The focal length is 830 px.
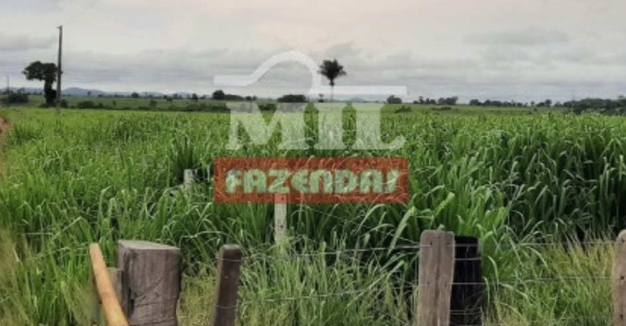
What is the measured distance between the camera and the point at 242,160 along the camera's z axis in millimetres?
6293

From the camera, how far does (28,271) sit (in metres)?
4.71

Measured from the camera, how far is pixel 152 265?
310 centimetres

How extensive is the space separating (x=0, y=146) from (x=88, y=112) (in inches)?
593

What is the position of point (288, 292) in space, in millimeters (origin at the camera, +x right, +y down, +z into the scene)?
(-114, 616, 3931)

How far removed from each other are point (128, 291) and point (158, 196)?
10.3 ft

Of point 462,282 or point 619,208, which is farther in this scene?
point 619,208

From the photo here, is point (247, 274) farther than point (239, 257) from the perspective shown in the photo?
Yes

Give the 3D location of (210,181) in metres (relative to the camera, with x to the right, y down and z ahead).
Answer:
(-0.74, 0.14, 6.02)

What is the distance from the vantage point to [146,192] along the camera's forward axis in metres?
5.60

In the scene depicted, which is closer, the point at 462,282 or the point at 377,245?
the point at 462,282

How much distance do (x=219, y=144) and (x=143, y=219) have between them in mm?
2279

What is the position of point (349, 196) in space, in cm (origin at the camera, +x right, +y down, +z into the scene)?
(23, 21, 517)

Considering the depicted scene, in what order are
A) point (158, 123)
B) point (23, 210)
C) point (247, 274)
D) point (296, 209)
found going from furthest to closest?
point (158, 123) > point (23, 210) > point (296, 209) > point (247, 274)

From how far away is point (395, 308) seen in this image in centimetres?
415

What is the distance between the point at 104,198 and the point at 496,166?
313 cm

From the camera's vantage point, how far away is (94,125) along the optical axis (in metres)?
18.1

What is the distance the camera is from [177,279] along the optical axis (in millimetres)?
3171

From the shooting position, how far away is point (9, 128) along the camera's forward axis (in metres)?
22.5

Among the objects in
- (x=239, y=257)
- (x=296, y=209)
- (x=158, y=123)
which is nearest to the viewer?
(x=239, y=257)

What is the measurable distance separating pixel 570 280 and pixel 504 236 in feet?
1.53

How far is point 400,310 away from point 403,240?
75 centimetres

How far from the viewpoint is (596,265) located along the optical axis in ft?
15.4
